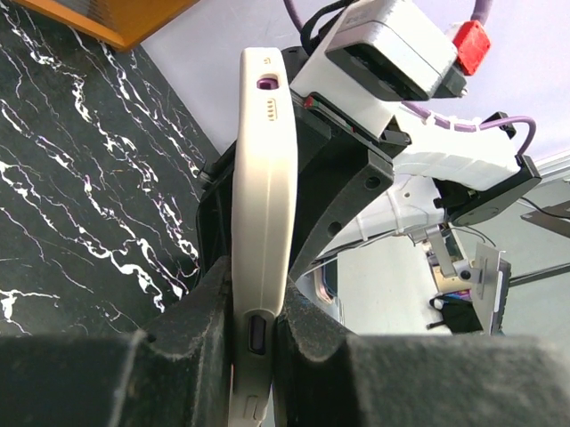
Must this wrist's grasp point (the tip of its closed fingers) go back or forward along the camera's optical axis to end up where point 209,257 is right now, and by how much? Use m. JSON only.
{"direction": "forward", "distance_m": 0.081}

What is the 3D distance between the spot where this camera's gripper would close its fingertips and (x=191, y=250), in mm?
431

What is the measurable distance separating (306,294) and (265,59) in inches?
32.31

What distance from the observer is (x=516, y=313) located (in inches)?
109.80

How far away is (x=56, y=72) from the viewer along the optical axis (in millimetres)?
439

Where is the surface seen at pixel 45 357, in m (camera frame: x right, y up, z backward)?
(-0.021, -0.012, -0.031)

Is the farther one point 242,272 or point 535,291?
point 535,291

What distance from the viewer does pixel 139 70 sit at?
609 mm

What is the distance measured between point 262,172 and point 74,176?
405mm

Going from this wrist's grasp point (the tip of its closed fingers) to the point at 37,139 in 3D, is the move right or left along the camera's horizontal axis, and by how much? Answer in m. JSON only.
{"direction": "left", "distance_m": 0.244}

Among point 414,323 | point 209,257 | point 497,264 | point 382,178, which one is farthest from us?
point 414,323

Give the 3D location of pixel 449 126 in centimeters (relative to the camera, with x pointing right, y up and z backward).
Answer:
(16.0, 8.5, -39.0)

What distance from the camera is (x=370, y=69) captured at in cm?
17.0

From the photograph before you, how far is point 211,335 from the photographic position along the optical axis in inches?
2.92

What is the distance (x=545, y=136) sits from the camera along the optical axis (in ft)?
2.535

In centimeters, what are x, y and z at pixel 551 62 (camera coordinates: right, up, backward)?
(45.1, 25.6, -68.4)

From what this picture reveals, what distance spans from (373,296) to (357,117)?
9.371 feet

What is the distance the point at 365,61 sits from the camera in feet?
0.542

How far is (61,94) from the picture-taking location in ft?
1.422

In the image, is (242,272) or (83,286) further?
(83,286)

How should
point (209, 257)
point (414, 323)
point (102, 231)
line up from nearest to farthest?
point (209, 257) → point (102, 231) → point (414, 323)

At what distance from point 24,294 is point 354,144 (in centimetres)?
30.0

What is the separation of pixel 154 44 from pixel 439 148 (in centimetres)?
53.6

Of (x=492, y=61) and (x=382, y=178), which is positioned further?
(x=492, y=61)

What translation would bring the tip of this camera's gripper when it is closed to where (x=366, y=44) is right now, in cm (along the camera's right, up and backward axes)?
(4.5, 8.5, -0.3)

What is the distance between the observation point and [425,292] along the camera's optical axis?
285.7 centimetres

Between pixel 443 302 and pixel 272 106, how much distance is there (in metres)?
2.901
